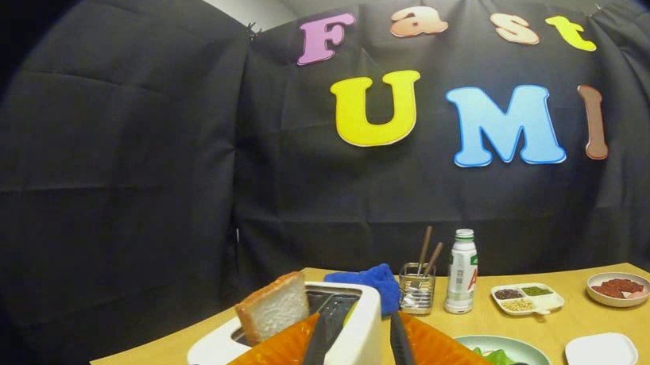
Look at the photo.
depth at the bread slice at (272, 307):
18.8 cm
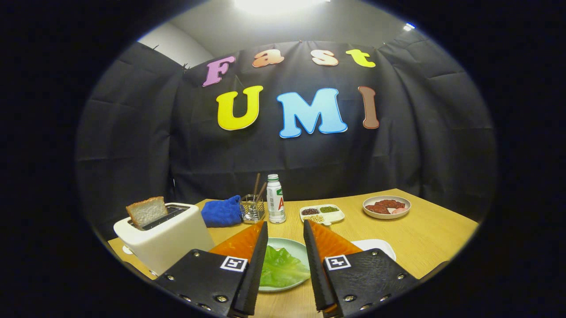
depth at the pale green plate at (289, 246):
32.3 cm
